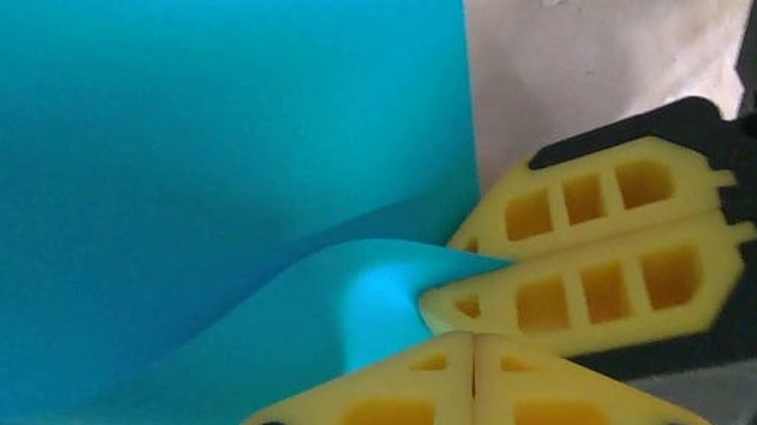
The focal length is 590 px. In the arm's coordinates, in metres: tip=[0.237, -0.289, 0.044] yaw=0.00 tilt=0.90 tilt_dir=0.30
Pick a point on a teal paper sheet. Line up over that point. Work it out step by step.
Teal paper sheet: at (233, 75)
Going straight down, the gripper lands at: (365, 310)
Offset right in the picture ≈ -0.020 m
Offset up in the picture ≈ 0.045 m
Picture right, in the arm's axes = (cos(yaw), sin(yaw)) = (cos(0.00), sin(0.00)) = (1.000, 0.000)
Picture up, in the arm's axes = (-sin(yaw), cos(yaw)) = (0.000, 1.000)
Move = offset right · picture right + offset up · picture up = -0.020 · (1.000, 0.000) + 0.045 · (0.000, 1.000) = (-0.020, 0.045) m
Target = tip + move = (0.237, -0.289) + (-0.020, 0.045) = (0.217, -0.244) m
Distance to move = √((-0.020)² + 0.045²) = 0.049 m
Already lined up (within 0.02 m)? 0.049 ≥ 0.02, so no
